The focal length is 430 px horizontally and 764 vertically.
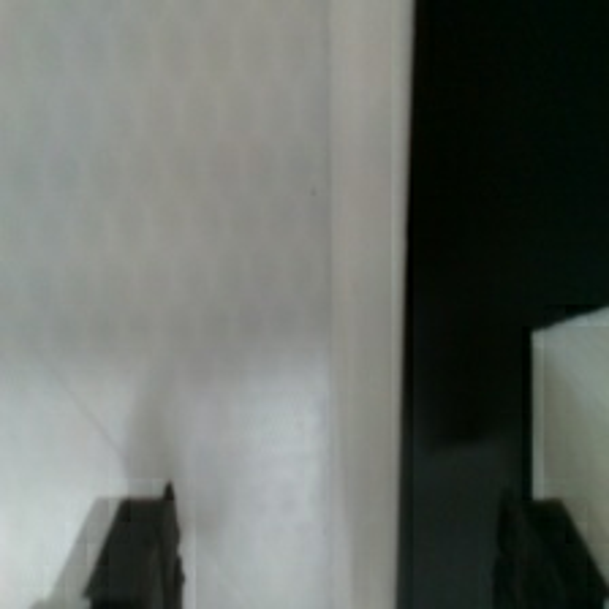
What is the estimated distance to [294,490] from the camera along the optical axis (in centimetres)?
9.6

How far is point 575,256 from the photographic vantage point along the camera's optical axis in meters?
0.092

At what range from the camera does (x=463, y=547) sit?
96mm

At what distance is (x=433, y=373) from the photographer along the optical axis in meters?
0.089

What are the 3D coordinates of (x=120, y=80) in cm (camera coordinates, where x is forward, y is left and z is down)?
(7.8, 3.4, -2.2)

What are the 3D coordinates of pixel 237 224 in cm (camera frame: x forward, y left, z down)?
(8.5, 1.4, -0.8)

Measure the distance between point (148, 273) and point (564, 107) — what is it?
0.085 m

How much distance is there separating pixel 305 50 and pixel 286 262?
23 millimetres

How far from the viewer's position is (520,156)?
87 mm

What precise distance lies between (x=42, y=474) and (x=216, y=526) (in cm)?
3.7

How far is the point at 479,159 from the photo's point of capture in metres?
0.087

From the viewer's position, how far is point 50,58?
76 millimetres

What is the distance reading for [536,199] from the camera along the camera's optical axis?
8.9cm

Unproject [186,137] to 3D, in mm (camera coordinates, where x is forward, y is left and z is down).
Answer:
(81, 23, -17)

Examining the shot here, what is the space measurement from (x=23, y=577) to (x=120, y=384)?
0.116 ft

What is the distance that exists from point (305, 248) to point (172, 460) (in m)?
0.039

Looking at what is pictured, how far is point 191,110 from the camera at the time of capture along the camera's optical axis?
0.080 meters

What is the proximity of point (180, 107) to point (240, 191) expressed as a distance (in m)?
0.014
